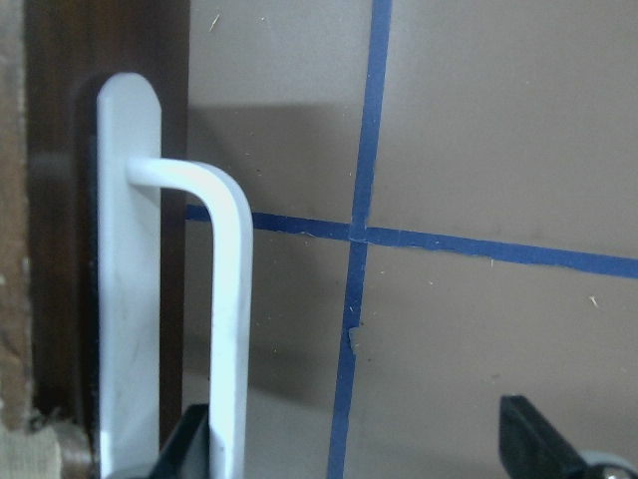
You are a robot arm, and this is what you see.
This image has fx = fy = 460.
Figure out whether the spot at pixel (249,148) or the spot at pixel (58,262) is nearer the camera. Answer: The spot at pixel (58,262)
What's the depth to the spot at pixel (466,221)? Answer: 24.6 cm
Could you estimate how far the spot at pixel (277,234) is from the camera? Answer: 27.2 cm
